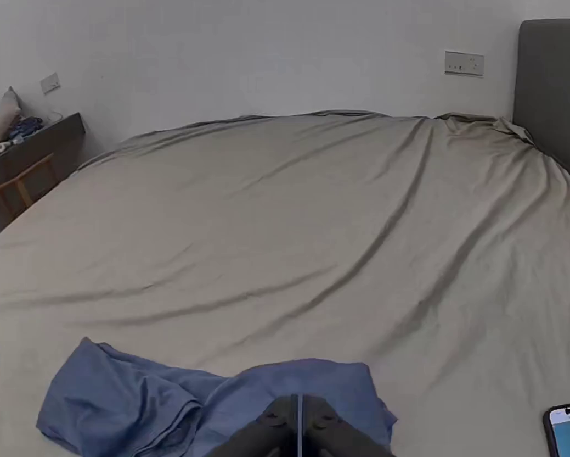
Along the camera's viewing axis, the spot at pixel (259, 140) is 1.10 m out.
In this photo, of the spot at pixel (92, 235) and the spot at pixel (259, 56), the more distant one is the spot at pixel (259, 56).
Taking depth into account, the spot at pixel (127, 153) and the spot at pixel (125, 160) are 0.11 m apart.
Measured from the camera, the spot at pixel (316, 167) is 0.82 m away.
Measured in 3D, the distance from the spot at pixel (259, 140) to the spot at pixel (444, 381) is 0.99 m.
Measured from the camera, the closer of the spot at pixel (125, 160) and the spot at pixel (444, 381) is the spot at pixel (444, 381).
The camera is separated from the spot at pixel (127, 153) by 1.29 m.
